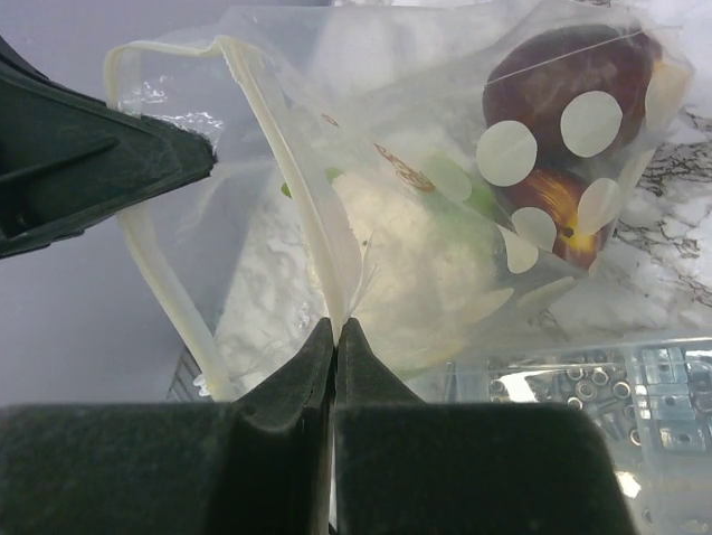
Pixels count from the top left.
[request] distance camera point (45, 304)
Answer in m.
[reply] Looks like 0.508 m.
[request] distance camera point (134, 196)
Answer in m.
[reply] Looks like 0.173 m.
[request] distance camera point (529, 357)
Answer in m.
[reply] Looks like 0.303 m.
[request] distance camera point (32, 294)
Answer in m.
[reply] Looks like 0.496 m.
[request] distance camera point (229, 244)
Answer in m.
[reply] Looks like 0.598 m.
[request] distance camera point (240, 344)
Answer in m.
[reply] Looks like 0.556 m.
